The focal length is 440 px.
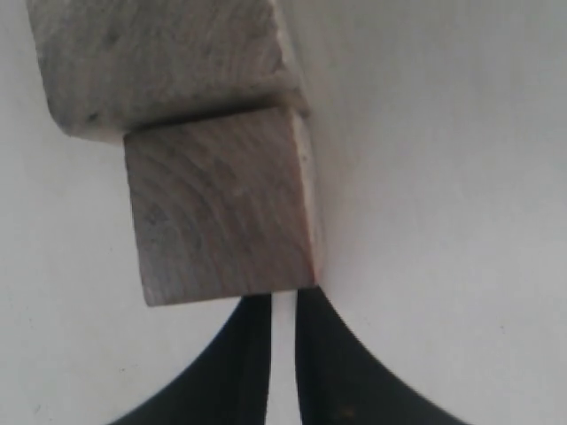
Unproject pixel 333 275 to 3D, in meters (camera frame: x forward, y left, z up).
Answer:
(0.121, -0.014, -0.022)

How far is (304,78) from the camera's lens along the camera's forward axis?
0.121m

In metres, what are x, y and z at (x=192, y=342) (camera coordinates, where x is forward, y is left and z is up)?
(0.129, 0.026, -0.043)

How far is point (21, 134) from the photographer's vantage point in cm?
13.7

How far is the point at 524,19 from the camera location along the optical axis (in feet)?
0.364

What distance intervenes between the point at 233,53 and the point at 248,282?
40 millimetres

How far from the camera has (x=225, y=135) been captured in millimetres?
80

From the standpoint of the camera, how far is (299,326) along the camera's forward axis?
4.08 inches

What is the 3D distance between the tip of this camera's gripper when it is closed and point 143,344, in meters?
0.046

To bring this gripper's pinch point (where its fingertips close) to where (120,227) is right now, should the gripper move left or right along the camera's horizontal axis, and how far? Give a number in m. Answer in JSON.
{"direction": "left", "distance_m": 0.050}

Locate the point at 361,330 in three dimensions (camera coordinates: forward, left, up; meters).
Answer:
(0.120, -0.022, -0.037)

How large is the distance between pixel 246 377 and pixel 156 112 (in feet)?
0.156

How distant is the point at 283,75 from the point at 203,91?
0.013 meters

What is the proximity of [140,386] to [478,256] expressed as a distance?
0.104 metres

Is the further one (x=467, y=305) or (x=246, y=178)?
(x=467, y=305)

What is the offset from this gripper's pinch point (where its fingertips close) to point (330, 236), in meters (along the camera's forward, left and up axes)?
(0.001, -0.012, 0.022)

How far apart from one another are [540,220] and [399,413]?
7.3 centimetres

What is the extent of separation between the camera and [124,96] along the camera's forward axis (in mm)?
74

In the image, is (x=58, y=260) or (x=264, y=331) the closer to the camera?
(x=264, y=331)

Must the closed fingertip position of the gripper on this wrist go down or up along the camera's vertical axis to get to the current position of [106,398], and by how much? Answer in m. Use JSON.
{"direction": "down", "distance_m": 0.028}

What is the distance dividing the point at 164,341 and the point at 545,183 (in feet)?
0.371

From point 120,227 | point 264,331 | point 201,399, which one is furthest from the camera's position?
point 120,227

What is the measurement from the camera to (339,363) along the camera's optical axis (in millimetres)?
79

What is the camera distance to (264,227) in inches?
3.11

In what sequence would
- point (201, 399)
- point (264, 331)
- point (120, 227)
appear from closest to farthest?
point (201, 399), point (264, 331), point (120, 227)

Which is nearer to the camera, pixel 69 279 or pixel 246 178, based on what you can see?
pixel 246 178

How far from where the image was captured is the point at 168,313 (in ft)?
0.426
